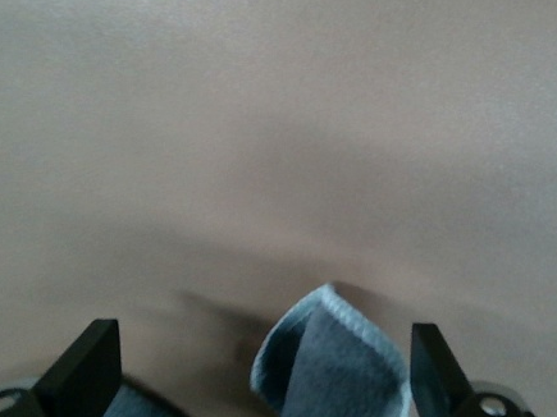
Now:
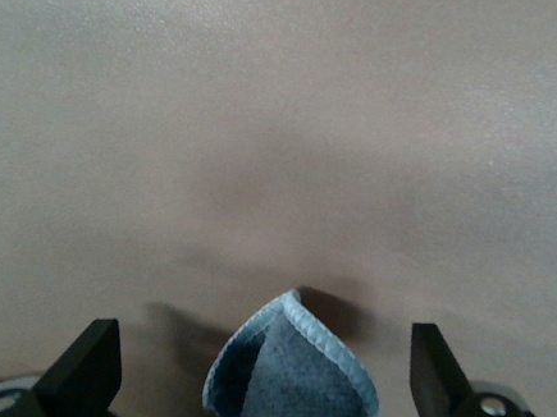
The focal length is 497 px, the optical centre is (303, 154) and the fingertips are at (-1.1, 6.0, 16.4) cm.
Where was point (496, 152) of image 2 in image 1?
[505, 157]
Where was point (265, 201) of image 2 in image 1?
[285, 197]
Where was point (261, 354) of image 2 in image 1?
[304, 340]
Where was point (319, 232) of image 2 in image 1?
[340, 226]
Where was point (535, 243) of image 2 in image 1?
[542, 237]
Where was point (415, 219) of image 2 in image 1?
[435, 218]
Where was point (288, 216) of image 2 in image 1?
[309, 211]
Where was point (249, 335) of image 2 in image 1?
[289, 325]
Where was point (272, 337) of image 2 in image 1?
[313, 325]
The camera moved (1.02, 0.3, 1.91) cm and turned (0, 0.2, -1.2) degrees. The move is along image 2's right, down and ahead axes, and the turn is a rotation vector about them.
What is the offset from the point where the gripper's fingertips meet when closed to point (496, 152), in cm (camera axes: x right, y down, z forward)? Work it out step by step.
Same point in image 1: (505, 157)
Lens distortion: small
With the camera's turn undone = (505, 157) rotated by (0, -0.2, 1.2) degrees = (503, 161)
Disparity in y = 161 - 152 = 9 px, too small to triangulate
Depth by eye ≈ 15.9 cm
Right of the camera = (x - centre x) · depth / focal length = (496 - 303) · 15.9 / 497 = 6.2 cm
Down from the camera = (y - centre y) · depth / focal length = (152 - 154) · 15.9 / 497 = -0.1 cm
From the fingertips = (right, down, depth) - fingertips = (6.2, -0.1, 15.9) - (-1.1, 6.0, 16.4) = (7.3, -6.1, -0.5) cm
Between the fingers? no
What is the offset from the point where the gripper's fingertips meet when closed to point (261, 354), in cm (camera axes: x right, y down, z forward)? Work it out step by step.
Same point in image 1: (304, 340)
Lens distortion: small
With the camera's turn undone = (304, 340) rotated by (0, -0.2, 1.2) degrees = (298, 340)
Disparity in x = 298 - 261 = 37 px
Pixels from centre = 298 - 303 = -5 px
Depth = (focal length · move right - pixels from centre · move ahead) / disparity = (497 · 1.02 - (-5) · 1.91) / 37 = (506.94 - (-9.55)) / 37 = 516.49 / 37 = 14.0 cm
Right of the camera = (x - centre x) · depth / focal length = (261 - 303) · 14.0 / 497 = -1.2 cm
Down from the camera = (y - centre y) · depth / focal length = (354 - 154) · 14.0 / 497 = 5.6 cm
From the fingertips = (right, down, depth) - fingertips = (-1.2, 5.6, 14.0) - (-1.1, 6.0, 16.4) = (-0.1, -0.4, -2.4) cm
Between the fingers? yes
